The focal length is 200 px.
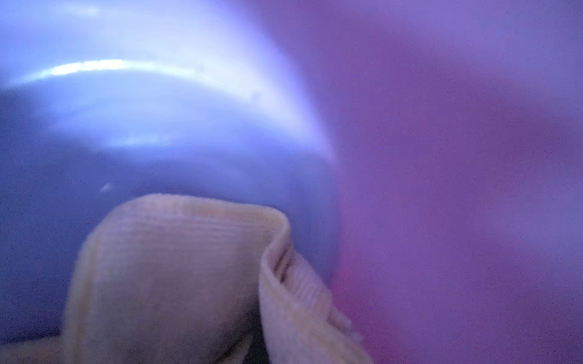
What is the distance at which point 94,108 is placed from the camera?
63 millimetres

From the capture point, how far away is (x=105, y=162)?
0.068 meters

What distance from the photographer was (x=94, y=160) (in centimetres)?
6.7

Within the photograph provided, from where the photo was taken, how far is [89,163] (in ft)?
0.221

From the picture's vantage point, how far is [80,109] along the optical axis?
0.204 ft

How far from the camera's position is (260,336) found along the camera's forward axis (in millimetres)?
74

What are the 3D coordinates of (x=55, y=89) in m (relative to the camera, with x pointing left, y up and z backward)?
(0.066, 0.024, -0.058)

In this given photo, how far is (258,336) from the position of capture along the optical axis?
74mm

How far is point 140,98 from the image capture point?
0.208 ft

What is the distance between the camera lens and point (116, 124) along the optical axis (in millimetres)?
65
